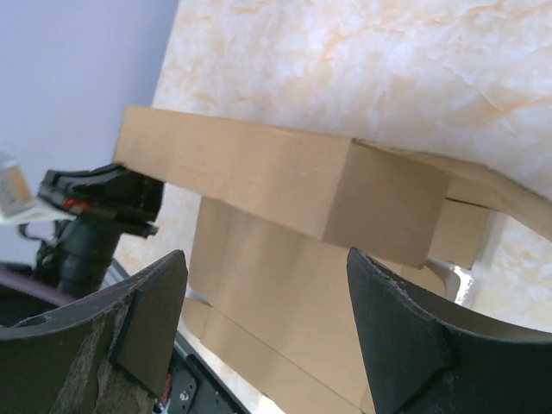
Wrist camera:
Operator: Say how far the point at (386, 86) is from the point at (467, 89). (in inches) Roughly is fine. Tell me briefly.
Robot: The distance separating the point at (386, 86) and the point at (467, 89) is roughly 3 inches.
Operator: Say how far the point at (141, 360) is from the point at (286, 333). (in inches) Roughly is fine. Tell me briefly.
Robot: The distance separating the point at (141, 360) and the point at (286, 333) is roughly 14 inches.
Operator: Say how far the point at (402, 138) is from the point at (128, 386). (in inches) Roughly is fine. Tell me briefly.
Robot: The distance separating the point at (402, 138) and the point at (128, 386) is roughly 13 inches.
